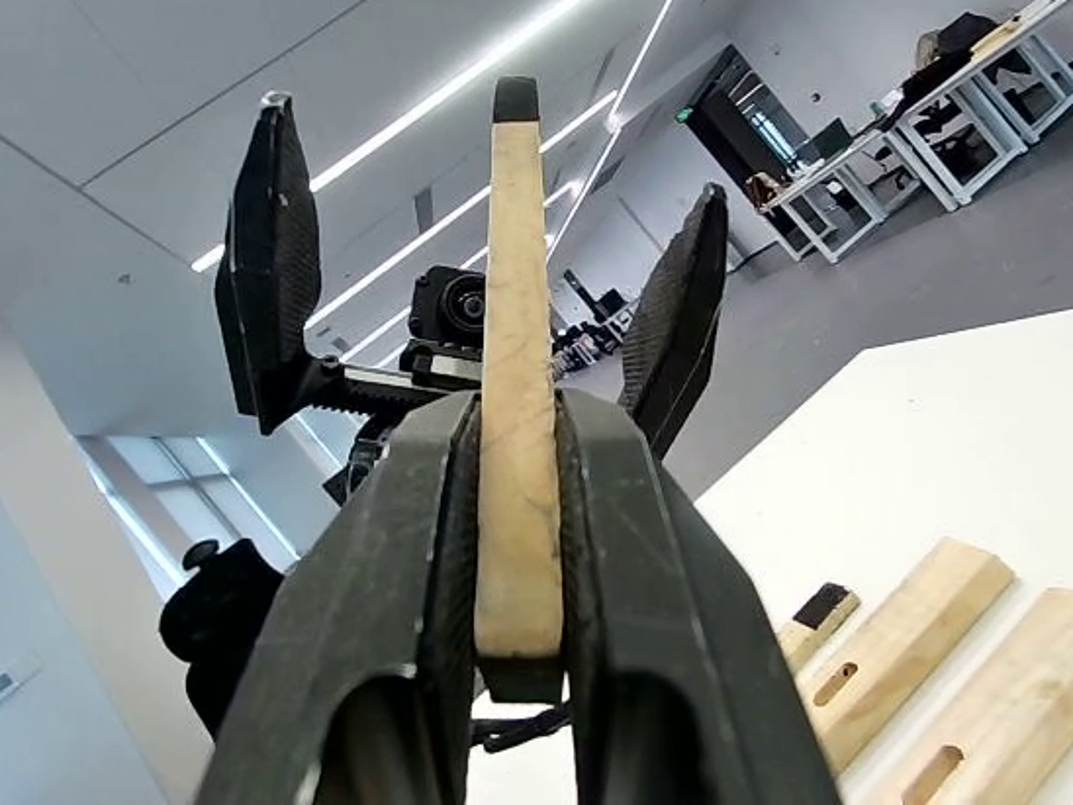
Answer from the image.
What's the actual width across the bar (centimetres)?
1.1cm.
